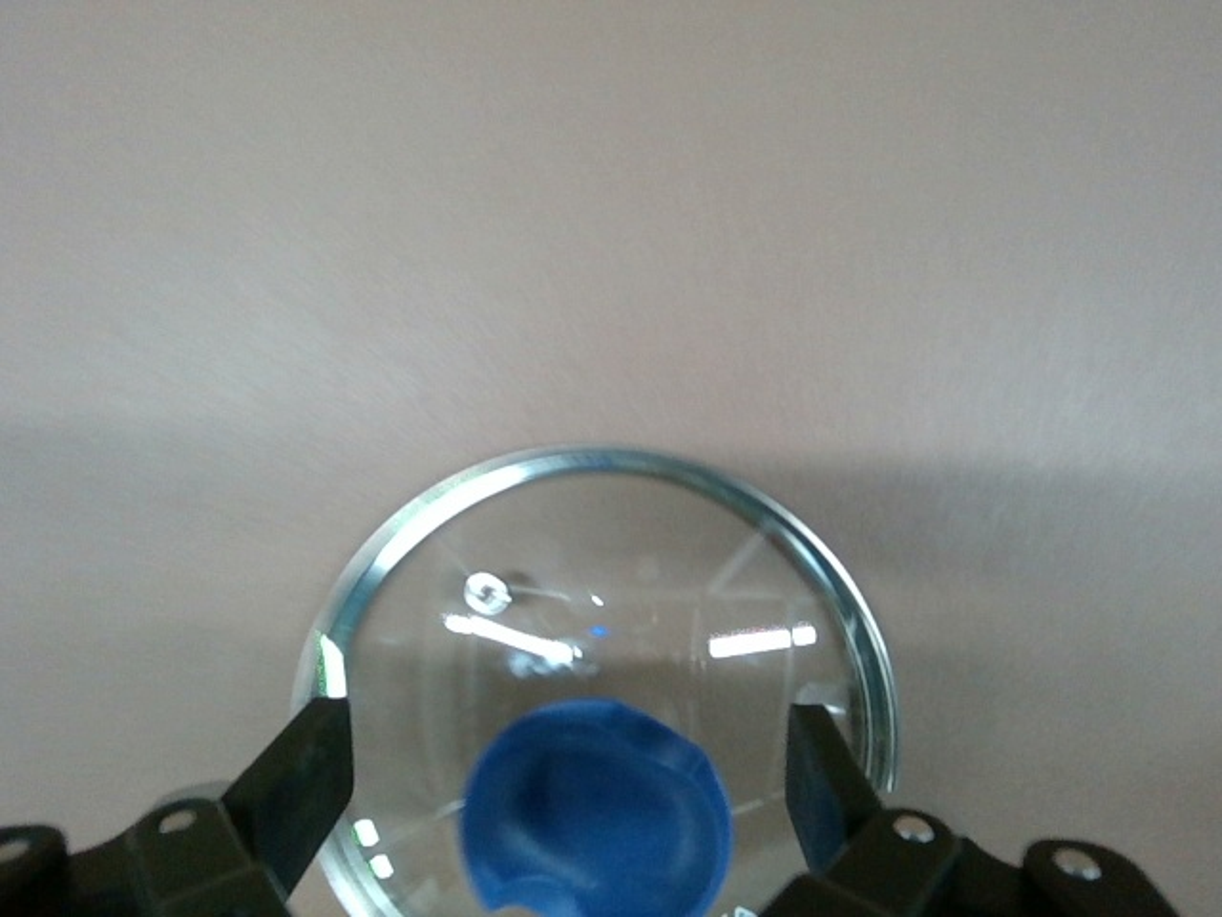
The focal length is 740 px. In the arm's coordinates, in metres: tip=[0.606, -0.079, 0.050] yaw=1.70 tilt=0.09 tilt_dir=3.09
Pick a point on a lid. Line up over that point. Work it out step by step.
Lid: at (548, 581)
Where the gripper would land: (570, 743)
Gap right in the picture ≈ -0.008 m
Gap up in the picture ≈ 0.029 m
Picture right, in the arm's axes = (cos(yaw), sin(yaw)) = (cos(1.70), sin(1.70)) = (-0.129, 0.992)
Picture up, in the arm's axes = (-sin(yaw), cos(yaw)) = (-0.992, -0.129)
Move = gap right * picture right + gap up * picture up = -0.008 * (-0.129, 0.992) + 0.029 * (-0.992, -0.129) = (-0.028, -0.012) m
Target = tip + move = (0.606, -0.079) + (-0.028, -0.012) = (0.578, -0.091) m
Distance to move = sqrt((-0.028)^2 + (-0.012)^2) = 0.030 m
Lined up already (within 0.02 m)? 0.030 >= 0.02, so no
